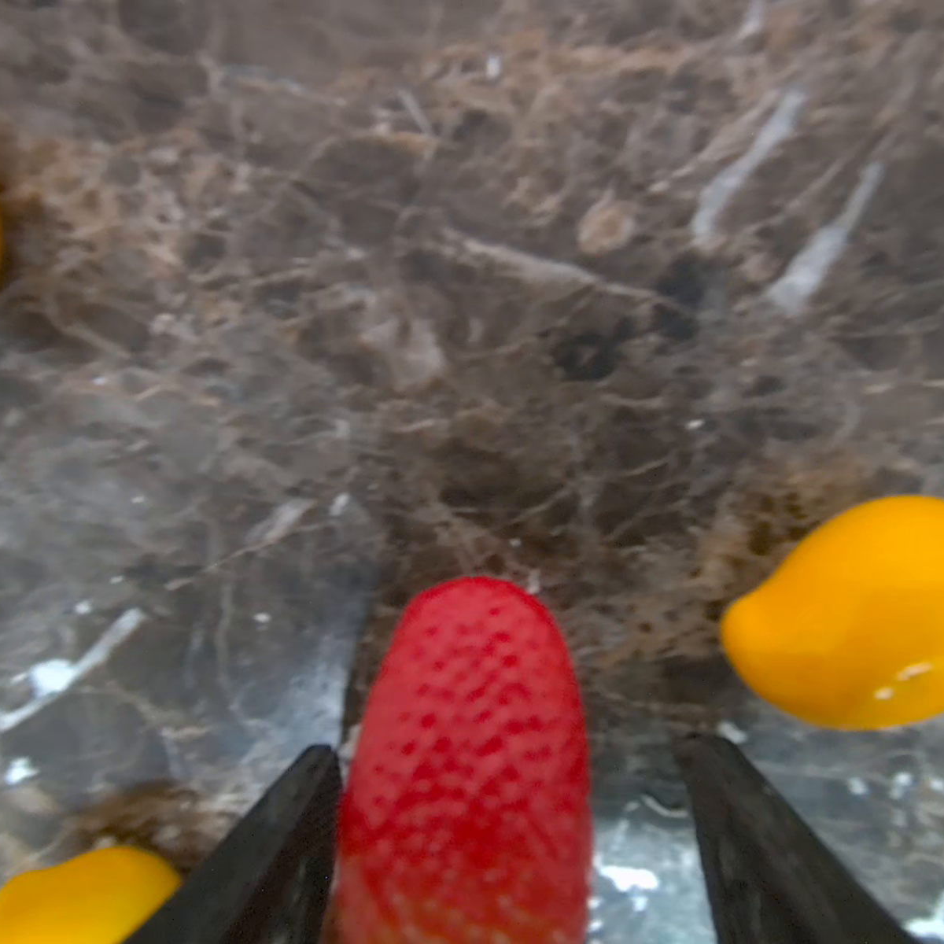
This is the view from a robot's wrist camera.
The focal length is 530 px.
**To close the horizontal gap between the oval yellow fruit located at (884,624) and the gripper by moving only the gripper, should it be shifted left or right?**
Right.

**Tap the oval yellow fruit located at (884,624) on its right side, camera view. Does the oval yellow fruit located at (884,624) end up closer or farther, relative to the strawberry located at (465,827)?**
Closer.

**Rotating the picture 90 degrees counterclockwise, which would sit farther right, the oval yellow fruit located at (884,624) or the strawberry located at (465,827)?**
The strawberry.

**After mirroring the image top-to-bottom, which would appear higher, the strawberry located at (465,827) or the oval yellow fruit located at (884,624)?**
The strawberry.

